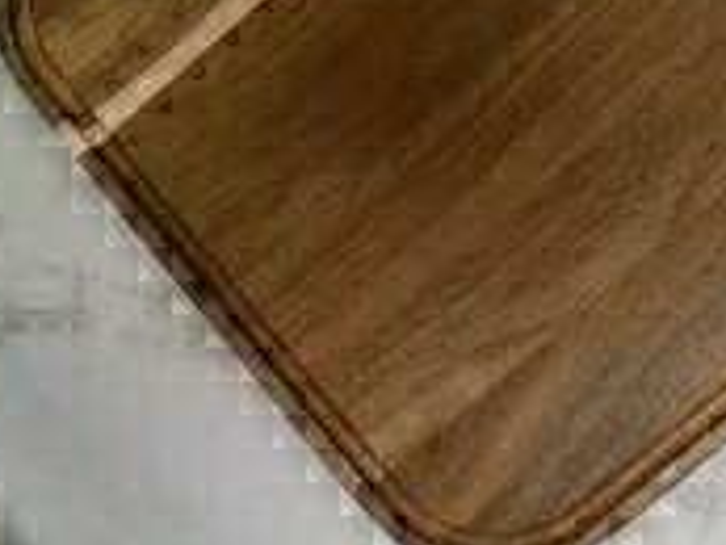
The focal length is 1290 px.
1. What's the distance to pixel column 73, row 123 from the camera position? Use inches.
19.3
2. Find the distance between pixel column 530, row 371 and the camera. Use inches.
17.5
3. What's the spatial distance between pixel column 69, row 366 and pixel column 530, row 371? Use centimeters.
17.3
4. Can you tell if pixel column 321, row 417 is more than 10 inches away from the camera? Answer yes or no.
yes
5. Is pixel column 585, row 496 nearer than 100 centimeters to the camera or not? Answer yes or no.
yes
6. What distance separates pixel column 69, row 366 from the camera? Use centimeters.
49.1
